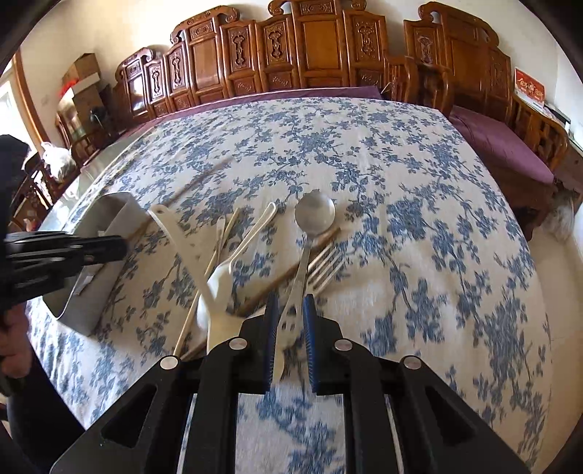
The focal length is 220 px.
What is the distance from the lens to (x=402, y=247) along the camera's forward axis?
0.204 m

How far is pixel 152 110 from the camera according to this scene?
1.232m

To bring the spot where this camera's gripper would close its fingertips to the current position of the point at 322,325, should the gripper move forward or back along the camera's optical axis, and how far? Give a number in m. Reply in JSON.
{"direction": "back", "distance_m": 0.035}

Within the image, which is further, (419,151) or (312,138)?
(312,138)

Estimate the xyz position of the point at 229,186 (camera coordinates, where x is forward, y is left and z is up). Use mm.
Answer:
(303, 86, 85)

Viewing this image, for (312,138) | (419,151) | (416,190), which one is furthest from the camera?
(312,138)

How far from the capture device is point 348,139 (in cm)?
34.4

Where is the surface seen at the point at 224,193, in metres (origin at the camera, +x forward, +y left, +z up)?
(0.295, 0.091, 0.073)

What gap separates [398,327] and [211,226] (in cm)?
22.5

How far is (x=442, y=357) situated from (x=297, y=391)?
119 millimetres

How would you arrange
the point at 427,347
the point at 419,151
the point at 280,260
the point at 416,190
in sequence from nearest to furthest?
the point at 427,347 → the point at 280,260 → the point at 416,190 → the point at 419,151

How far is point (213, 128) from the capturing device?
1.555ft

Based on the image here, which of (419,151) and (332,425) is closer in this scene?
(332,425)

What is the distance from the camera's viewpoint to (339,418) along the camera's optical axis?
0.124 metres

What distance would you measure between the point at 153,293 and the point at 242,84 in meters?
1.304

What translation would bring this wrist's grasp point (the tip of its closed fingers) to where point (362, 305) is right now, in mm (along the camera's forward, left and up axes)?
(47, -59, -13)

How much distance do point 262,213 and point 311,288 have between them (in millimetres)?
113

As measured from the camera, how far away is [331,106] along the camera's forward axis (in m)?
0.465

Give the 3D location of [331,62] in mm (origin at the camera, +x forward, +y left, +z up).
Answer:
(860, -215, 953)

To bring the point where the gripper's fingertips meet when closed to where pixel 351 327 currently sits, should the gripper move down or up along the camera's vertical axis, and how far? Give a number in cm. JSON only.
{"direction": "down", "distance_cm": 2.8}

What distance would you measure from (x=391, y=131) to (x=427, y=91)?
0.513m

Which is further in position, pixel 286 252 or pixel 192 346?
pixel 286 252

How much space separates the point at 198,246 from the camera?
0.242 metres

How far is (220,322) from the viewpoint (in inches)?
6.55

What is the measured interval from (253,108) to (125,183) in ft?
1.255

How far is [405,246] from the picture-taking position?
0.204 meters

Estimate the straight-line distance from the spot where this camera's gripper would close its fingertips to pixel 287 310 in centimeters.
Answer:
5.2
